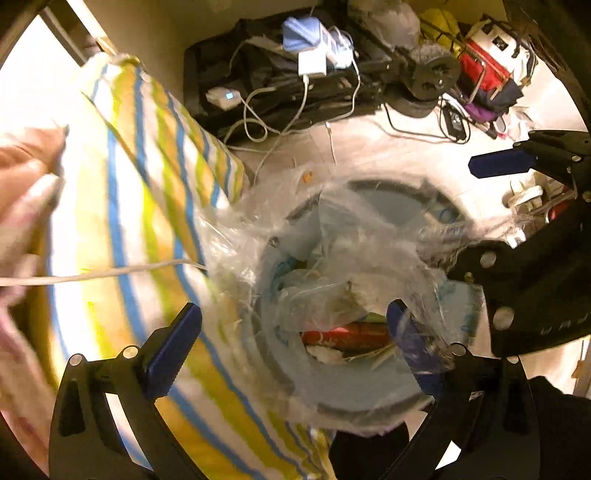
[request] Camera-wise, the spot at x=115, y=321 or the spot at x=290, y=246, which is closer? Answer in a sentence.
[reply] Depth-wise, of the spot at x=115, y=321 and the spot at x=290, y=246, the nearer is the spot at x=115, y=321.
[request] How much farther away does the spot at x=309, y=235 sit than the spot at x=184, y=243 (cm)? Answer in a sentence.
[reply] Seen from the camera, the spot at x=309, y=235 lies further off than the spot at x=184, y=243 by about 4.8 centimetres.
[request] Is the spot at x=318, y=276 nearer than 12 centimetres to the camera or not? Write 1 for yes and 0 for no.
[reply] 0
